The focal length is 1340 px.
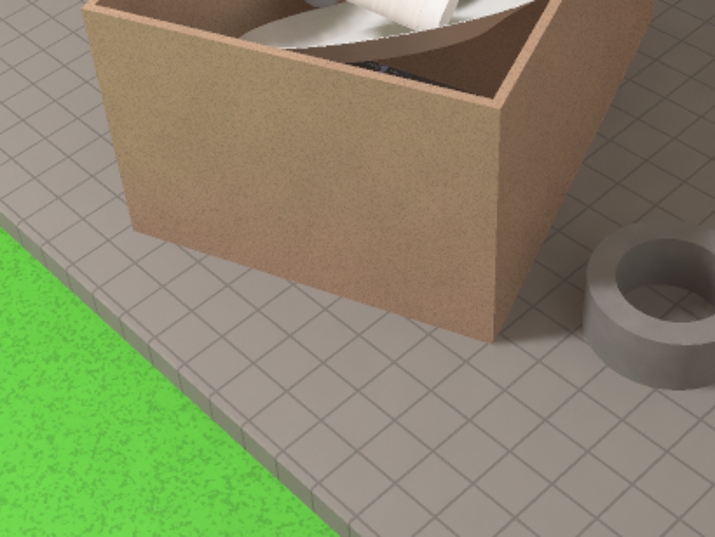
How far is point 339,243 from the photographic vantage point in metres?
0.96

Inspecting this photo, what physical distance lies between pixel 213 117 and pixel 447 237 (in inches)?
7.07

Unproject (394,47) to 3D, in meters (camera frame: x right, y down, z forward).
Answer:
(0.027, -0.159, 0.968)

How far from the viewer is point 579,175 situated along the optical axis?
1.08 m

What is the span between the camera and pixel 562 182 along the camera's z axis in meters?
1.04

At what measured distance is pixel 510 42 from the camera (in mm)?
1190

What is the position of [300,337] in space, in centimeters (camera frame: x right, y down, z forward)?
(-4.1, 5.0, 97.8)

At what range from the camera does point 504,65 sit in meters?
1.17

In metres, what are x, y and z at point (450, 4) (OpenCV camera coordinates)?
(0.069, -0.195, 0.991)

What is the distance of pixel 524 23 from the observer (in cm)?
120.7

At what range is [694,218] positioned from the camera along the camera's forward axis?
1.04m

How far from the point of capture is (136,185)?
3.328ft

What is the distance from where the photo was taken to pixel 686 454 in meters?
0.90
